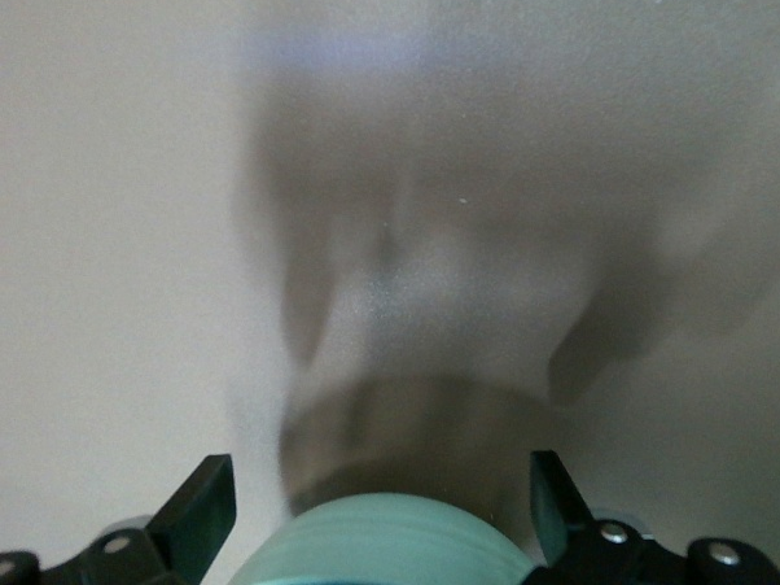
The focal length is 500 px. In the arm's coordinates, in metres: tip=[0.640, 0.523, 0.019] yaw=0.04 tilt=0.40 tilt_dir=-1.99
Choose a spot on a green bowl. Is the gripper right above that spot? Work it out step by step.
Green bowl: pixel (364, 538)
Spot straight below the gripper: (396, 417)
Error right in the image ≈ -0.001 m
Error up in the image ≈ -0.008 m
Image right, in the arm's axes = (cos(yaw), sin(yaw)) = (cos(0.04), sin(0.04)) = (0.999, 0.040)
Image up, in the arm's axes = (-sin(yaw), cos(yaw)) = (-0.040, 0.999)
Move = error right · image right + error up · image up = -0.001 · (0.999, 0.040) + (-0.008) · (-0.040, 0.999) = (-0.001, -0.008) m
New position = tip + move = (0.640, 0.523) + (-0.001, -0.008) = (0.639, 0.515) m
Length of the move = √((-0.001)² + (-0.008)²) = 0.008 m
Lined up (within 0.02 m)? 0.008 < 0.02, so yes
